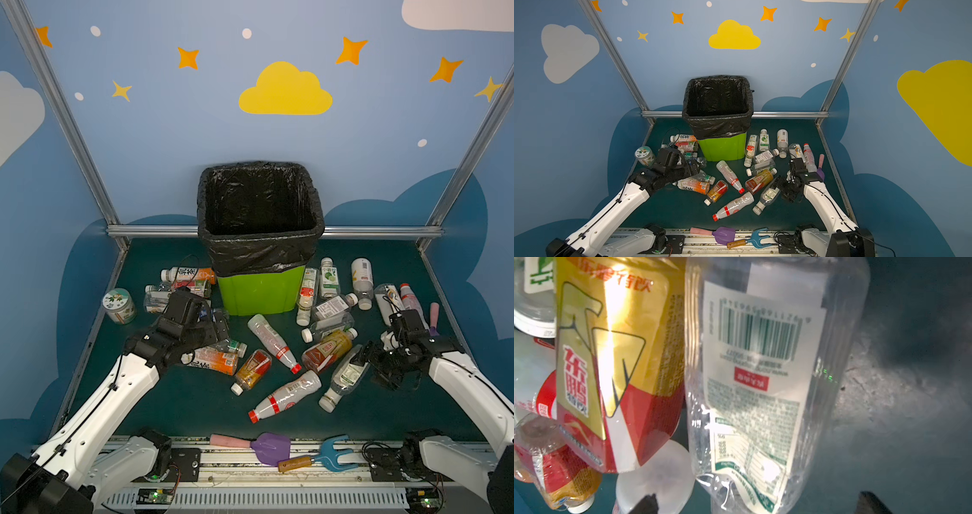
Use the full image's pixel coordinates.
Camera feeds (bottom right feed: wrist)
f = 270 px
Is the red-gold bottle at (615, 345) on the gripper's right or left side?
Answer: Left
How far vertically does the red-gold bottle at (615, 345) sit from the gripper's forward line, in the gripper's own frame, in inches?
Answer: Up: 1.6 inches
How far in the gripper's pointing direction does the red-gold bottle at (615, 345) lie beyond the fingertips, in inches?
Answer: 1.7 inches
